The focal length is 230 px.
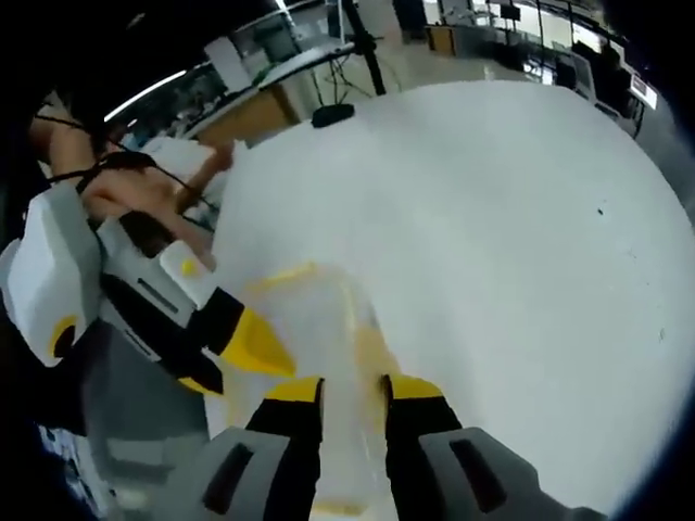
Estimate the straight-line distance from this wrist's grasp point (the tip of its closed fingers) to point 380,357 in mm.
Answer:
69

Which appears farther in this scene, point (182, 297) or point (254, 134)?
point (254, 134)

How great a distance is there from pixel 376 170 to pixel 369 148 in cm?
6.9

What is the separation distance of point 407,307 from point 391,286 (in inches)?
1.09

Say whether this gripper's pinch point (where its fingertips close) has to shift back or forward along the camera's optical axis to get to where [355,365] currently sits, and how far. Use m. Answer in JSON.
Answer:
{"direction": "forward", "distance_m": 0.067}

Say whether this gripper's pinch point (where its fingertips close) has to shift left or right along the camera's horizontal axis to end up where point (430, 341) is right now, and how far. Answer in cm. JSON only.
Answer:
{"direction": "right", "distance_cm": 5.8}

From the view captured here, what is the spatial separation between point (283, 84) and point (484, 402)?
229.4cm

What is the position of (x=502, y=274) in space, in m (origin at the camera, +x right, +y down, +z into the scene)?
(0.147, 0.006, 0.190)

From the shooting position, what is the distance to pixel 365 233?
0.849 ft

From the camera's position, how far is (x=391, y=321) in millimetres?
204

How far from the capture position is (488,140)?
0.282m

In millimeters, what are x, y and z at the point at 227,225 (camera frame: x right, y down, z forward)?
(-219, -75, 361)

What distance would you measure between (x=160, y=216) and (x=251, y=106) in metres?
1.900

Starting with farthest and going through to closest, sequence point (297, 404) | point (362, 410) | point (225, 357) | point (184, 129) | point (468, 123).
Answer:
point (184, 129) > point (468, 123) > point (362, 410) > point (225, 357) > point (297, 404)

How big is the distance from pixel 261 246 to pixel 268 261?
0.108ft

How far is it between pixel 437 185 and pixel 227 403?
37.2 centimetres

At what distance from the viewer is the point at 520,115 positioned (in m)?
0.299

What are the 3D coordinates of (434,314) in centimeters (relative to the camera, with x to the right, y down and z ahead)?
(7.5, 4.2, 19.5)

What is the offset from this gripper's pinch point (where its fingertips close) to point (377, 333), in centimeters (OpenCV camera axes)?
(1.2, 0.5, 7.5)

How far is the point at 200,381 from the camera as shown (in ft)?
0.409

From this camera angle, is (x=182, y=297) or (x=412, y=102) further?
(x=412, y=102)

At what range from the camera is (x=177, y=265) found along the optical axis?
3.18 inches

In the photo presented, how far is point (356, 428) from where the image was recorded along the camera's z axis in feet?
0.544

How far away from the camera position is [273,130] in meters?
1.600

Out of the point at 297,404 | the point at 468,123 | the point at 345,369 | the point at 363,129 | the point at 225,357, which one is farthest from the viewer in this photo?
the point at 363,129

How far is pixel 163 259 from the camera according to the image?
7.5 centimetres

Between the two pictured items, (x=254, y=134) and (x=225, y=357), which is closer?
(x=225, y=357)
